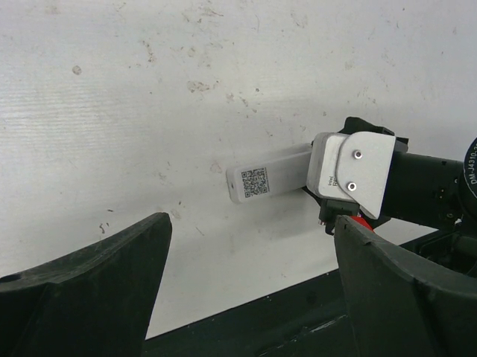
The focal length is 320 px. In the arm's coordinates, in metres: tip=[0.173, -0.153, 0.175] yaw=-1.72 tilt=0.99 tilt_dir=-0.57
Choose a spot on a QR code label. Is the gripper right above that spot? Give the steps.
QR code label: pixel (254, 176)
Spot straight below the gripper: (160, 198)
Error right in the image ≈ 0.086 m
Error up in the image ≈ 0.021 m
Image right, in the arm's axes = (cos(yaw), sin(yaw)) = (cos(-1.72), sin(-1.72)) = (-0.149, -0.989)
Image up, in the arm's axes = (-sin(yaw), cos(yaw)) = (0.989, -0.149)
Move = error right × image right + error up × image up = 0.086 × (-0.149, -0.989) + 0.021 × (0.989, -0.149) = (0.008, -0.088) m
Target = tip + move = (0.173, -0.153) + (0.008, -0.088) = (0.181, -0.241) m
Distance to move = √(0.008² + (-0.088)²) = 0.088 m
Lined up (within 0.02 m)? 0.088 ≥ 0.02, so no
